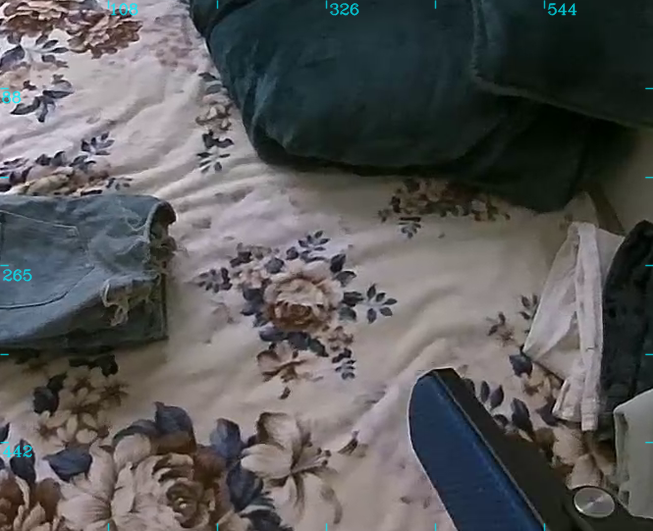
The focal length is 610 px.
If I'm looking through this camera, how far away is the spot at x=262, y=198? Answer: It's roughly 85.0cm from the lens.
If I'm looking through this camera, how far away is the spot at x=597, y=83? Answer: Roughly 79.0cm from the viewpoint.
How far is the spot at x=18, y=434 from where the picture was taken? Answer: Depth: 58.9cm.
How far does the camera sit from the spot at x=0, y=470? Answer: 56.0cm, roughly.
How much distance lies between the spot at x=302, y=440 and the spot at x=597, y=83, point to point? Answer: I'd say 61.7cm.
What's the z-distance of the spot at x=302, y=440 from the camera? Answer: Depth: 66.8cm.
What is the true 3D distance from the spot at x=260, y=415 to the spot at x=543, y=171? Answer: ~56.6cm
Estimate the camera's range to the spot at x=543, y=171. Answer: Looks like 91.1cm.
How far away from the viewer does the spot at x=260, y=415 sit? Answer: 67.5cm from the camera.
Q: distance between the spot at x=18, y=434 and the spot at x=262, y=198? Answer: It comes to 45.3cm.
